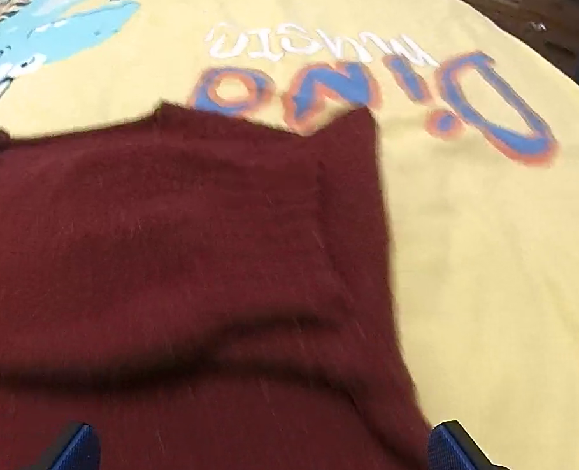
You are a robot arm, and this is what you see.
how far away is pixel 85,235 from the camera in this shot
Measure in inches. Approximately 8.3 in
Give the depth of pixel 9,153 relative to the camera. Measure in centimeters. Approximately 29.1 cm
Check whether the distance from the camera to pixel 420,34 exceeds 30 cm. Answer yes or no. Yes
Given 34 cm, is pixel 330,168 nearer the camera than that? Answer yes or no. Yes
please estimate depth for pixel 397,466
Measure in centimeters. Approximately 14.6 cm
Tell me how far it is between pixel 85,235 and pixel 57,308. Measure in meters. Approximately 0.046 m
